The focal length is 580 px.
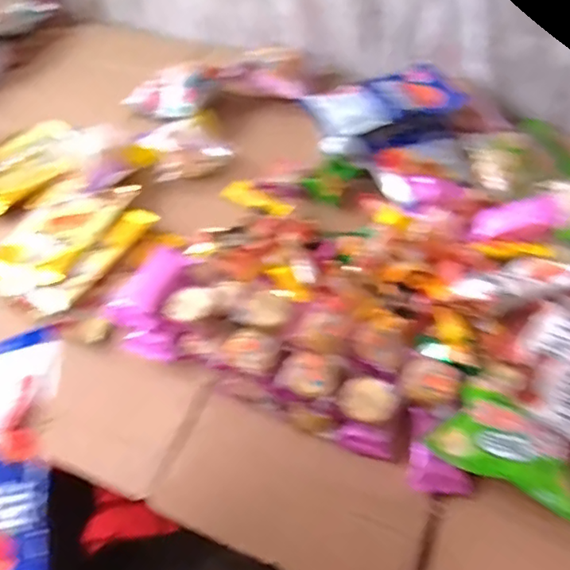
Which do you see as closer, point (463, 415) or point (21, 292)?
point (463, 415)

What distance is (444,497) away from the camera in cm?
47.4

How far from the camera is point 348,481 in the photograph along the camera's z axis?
0.490 meters

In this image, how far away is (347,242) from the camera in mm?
618

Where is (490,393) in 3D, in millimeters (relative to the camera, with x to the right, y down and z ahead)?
(175, 92, 494)

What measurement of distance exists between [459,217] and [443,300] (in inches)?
4.86

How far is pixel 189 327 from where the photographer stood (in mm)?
537

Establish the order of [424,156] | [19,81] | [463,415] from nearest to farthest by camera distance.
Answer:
[463,415], [424,156], [19,81]

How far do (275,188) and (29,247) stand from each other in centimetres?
27.6

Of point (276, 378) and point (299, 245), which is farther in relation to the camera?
point (299, 245)

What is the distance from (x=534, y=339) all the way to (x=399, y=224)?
0.181 metres

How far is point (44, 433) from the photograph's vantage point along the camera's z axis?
21.67 inches

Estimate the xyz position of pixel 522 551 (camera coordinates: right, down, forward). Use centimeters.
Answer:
(19.1, 21.4, 46.4)

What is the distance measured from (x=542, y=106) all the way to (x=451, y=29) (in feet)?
0.509

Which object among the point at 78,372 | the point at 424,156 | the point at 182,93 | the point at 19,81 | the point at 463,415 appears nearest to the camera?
the point at 463,415

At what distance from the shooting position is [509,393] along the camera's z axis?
0.464m

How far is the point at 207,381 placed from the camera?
1.768ft

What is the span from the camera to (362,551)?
0.460 meters

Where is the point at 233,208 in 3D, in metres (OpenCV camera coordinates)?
(-0.061, -0.091, 0.693)

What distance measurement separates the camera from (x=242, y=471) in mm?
503

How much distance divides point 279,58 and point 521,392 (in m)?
0.525

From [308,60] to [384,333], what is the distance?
44.5 centimetres
